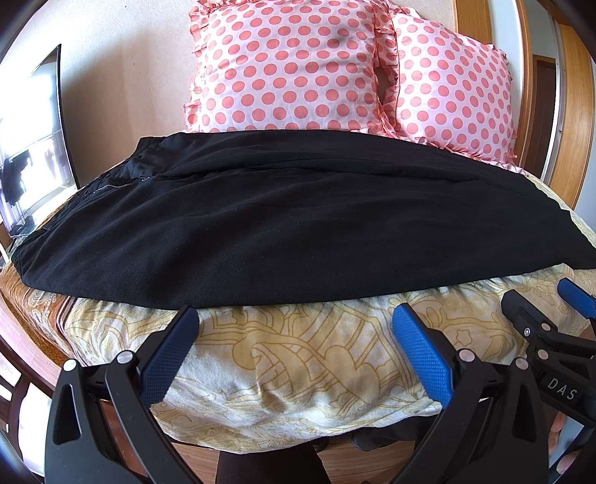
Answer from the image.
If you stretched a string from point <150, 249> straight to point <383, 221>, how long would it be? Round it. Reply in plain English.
The straight-line distance between point <150, 249> and point <383, 221> is 19cm.
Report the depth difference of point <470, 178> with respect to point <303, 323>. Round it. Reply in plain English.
Along the optical axis, point <470, 178> is offset behind point <303, 323> by 15cm.
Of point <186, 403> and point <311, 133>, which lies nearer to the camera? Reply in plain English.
Looking at point <186, 403> and point <311, 133>, the camera sits closer to point <186, 403>.
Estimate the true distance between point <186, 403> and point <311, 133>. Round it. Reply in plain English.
distance from point <186, 403> to point <311, 133> is roughly 43cm
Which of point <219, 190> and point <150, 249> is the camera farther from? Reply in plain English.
In terms of distance to the camera, between point <219, 190> and point <150, 249> the larger belongs to point <219, 190>.
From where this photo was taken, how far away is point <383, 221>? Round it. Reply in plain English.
The depth at point <383, 221> is 19cm.
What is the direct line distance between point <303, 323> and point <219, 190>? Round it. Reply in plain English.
A straight line from point <303, 323> to point <219, 190> would be 17cm long.
